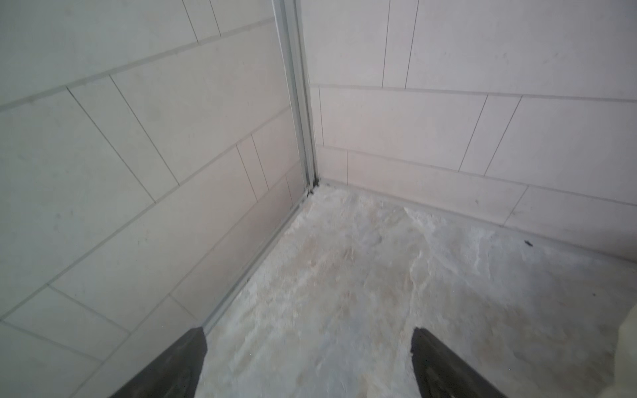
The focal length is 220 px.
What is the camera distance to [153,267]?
0.961 feet

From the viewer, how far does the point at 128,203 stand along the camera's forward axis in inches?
9.80

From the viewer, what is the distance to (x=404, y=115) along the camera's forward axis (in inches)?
14.72

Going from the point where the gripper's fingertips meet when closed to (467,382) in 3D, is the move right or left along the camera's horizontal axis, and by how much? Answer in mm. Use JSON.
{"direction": "right", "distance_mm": 39}

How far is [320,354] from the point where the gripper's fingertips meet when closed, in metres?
0.233

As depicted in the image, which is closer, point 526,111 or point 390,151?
point 526,111

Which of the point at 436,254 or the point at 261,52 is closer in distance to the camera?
the point at 261,52

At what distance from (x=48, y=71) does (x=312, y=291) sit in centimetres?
35.3

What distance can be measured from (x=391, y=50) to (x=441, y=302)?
34.7 cm

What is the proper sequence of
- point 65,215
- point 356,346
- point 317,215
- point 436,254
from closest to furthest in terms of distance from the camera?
1. point 65,215
2. point 356,346
3. point 436,254
4. point 317,215

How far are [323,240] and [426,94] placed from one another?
0.279m

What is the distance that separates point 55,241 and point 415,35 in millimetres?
470

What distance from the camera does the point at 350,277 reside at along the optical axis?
354 mm

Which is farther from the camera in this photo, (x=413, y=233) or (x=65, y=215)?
(x=413, y=233)

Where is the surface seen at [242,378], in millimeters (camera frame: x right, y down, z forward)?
(-87, 204, 282)

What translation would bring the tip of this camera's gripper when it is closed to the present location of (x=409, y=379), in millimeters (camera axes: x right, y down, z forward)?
(117, 137, 164)

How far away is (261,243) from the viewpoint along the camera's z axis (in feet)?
1.460

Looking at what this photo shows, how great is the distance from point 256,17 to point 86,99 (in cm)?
22.4

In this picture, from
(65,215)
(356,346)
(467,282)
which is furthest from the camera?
(467,282)

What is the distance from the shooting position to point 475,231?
38.1 cm

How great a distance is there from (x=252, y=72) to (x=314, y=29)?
0.447ft

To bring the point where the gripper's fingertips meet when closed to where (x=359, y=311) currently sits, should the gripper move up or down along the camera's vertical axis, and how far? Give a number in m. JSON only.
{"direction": "down", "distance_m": 0.088}

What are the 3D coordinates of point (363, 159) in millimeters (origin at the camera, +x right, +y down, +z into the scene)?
(110, -93, 468)

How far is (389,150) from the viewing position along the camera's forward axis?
1.403 ft

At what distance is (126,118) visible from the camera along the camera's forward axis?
0.740 feet

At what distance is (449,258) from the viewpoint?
35.1cm

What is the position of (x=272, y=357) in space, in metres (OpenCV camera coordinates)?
(-0.050, 0.186, 0.294)
